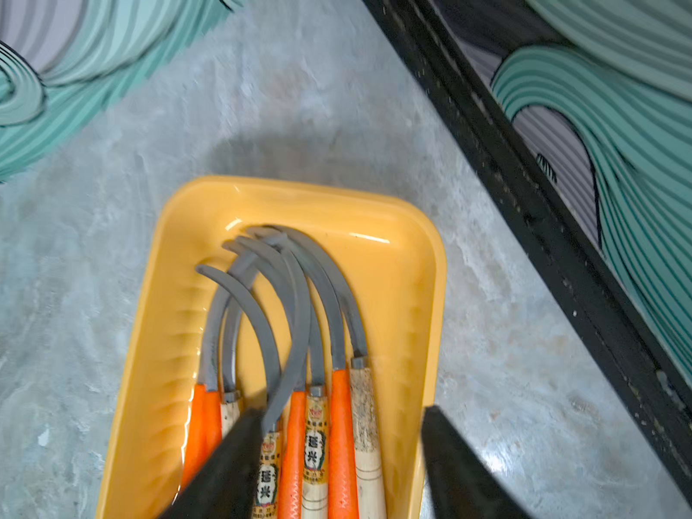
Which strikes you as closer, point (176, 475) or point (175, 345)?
point (176, 475)

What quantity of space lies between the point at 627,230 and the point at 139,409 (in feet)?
1.394

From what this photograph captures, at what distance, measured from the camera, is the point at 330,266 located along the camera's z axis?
288 millimetres

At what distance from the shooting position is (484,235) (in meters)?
0.276

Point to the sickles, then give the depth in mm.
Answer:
[309,315], 282 mm

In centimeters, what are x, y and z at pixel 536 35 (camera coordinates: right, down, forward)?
(14.6, -16.1, 22.8)

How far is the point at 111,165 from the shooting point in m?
0.348

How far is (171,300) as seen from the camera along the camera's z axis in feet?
0.890

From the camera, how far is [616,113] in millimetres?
203

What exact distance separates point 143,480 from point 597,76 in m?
0.309

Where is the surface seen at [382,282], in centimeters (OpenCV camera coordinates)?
(3.5, 2.1, 28.2)

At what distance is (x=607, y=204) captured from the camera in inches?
9.39

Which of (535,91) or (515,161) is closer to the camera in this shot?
(535,91)

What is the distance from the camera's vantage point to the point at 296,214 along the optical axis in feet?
0.929

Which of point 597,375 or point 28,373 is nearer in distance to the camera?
point 597,375

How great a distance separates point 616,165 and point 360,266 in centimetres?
20.9

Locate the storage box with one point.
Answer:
[304, 189]

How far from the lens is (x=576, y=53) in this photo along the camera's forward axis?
0.684ft

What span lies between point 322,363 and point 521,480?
21.0 cm
